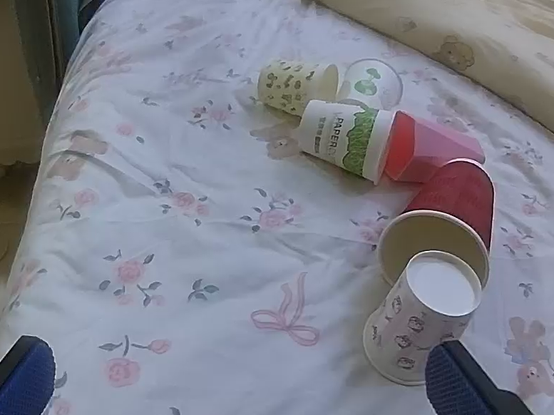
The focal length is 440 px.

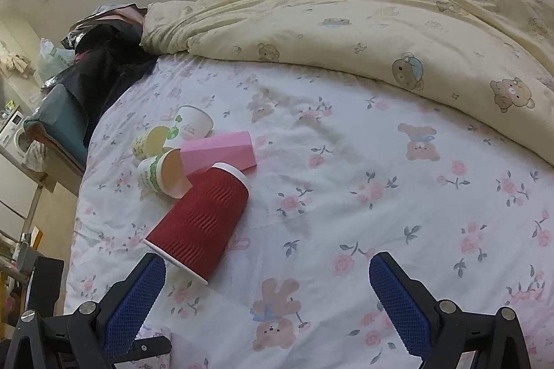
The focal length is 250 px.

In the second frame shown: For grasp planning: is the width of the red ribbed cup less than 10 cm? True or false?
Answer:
true
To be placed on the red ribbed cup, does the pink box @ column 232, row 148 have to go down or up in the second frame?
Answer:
down
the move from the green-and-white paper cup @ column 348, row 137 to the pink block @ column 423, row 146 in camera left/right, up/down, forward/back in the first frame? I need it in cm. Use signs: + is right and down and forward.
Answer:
(7.2, 0.6, -0.2)
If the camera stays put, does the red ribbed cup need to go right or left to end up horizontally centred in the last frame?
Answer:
right
